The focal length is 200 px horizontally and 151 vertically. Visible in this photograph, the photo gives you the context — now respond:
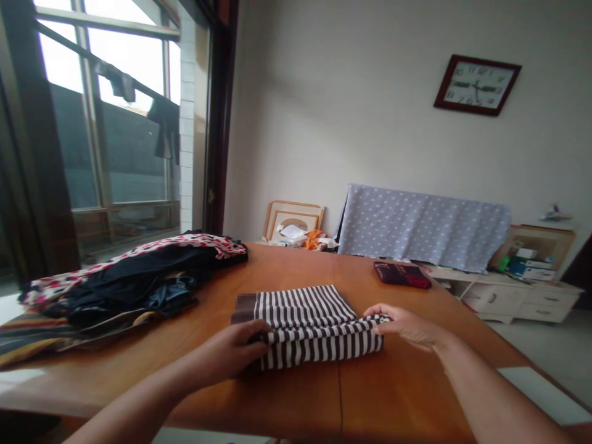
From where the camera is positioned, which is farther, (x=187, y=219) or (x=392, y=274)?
(x=187, y=219)

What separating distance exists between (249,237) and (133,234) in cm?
84.7

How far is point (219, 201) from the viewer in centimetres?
165.0

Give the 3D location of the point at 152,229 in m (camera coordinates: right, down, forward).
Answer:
(-1.314, 0.101, 2.073)

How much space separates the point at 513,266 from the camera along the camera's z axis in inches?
59.89

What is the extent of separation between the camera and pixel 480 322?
18.68 inches

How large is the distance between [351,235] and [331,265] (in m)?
0.73

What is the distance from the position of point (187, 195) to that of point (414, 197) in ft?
5.62

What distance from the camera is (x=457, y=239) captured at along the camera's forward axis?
144.2 cm

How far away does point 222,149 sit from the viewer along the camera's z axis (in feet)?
4.92

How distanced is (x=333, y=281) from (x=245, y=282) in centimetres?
29.3

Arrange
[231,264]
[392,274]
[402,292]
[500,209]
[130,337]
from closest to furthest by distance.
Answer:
[130,337], [402,292], [392,274], [231,264], [500,209]

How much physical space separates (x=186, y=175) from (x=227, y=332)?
62.38 inches

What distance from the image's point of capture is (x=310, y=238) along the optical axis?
1536 mm

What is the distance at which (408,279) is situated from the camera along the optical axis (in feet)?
2.25

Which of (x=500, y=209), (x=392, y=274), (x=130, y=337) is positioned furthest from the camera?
(x=500, y=209)

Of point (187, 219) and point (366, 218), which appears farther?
point (187, 219)

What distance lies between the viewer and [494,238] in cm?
139.0

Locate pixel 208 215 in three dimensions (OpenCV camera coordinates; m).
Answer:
(-0.654, -0.066, 1.638)

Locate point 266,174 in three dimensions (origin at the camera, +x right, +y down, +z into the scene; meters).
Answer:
(-0.234, -0.514, 1.710)

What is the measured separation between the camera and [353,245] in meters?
1.54

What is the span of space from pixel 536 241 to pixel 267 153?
275.9cm

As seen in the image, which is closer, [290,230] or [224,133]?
[224,133]
